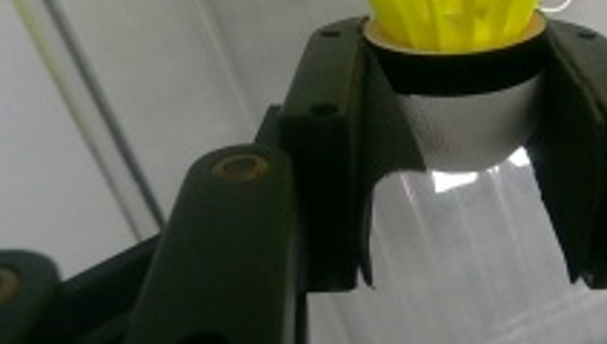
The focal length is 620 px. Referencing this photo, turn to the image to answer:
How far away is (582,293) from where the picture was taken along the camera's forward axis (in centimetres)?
15.9

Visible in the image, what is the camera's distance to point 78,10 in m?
0.139

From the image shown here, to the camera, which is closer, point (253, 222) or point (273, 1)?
point (253, 222)

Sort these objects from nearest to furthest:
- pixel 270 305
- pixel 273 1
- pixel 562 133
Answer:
pixel 270 305, pixel 562 133, pixel 273 1

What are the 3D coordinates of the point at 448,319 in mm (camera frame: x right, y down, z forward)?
(38, 38, 161)

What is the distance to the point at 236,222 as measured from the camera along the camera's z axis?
0.071 meters

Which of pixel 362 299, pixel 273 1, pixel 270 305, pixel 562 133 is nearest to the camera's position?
pixel 270 305

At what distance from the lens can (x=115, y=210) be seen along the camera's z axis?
0.501 ft

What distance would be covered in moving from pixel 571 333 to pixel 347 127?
4.64 inches

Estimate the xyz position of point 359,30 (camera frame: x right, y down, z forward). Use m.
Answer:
(0.010, -0.024, 0.106)

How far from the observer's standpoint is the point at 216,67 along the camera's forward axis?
0.142m

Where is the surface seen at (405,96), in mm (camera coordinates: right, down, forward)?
(16, -12, 98)

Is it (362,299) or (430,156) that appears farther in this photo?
(362,299)

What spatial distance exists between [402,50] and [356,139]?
0.019m

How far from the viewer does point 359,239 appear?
86mm

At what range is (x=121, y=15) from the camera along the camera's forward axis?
0.457 feet

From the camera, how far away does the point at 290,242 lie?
68 mm

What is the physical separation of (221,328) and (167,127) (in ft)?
0.309

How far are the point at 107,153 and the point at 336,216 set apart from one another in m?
0.081

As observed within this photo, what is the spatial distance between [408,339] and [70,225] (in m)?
0.085

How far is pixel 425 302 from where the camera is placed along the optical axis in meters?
0.160

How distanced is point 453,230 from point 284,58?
59 millimetres

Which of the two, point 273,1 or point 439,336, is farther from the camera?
point 439,336
